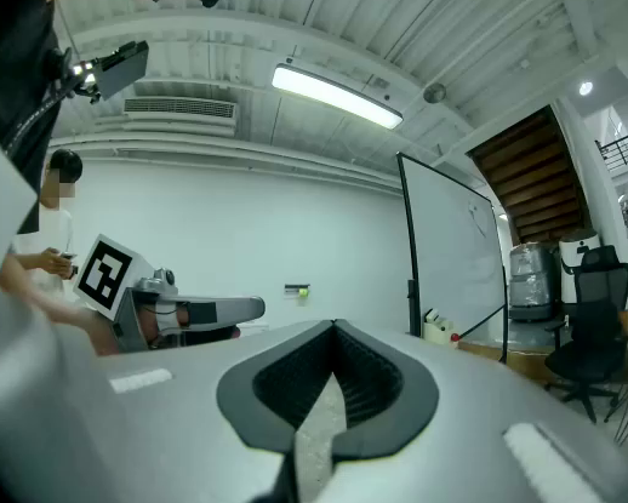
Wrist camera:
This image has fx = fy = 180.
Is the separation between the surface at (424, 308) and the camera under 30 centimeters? No
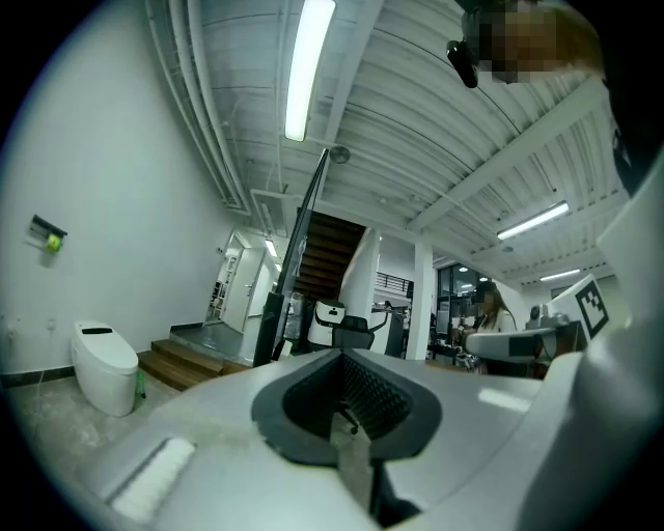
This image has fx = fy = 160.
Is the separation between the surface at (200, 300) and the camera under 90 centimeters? No
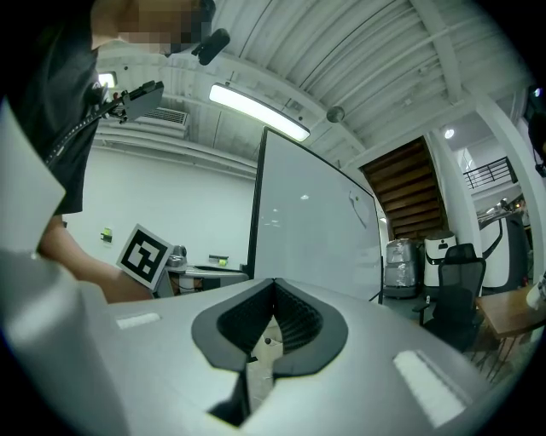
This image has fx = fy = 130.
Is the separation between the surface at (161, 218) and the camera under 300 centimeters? Yes
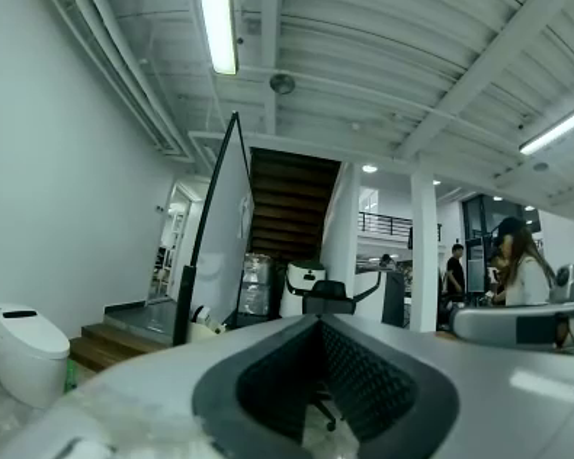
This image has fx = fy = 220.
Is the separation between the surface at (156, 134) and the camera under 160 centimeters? No
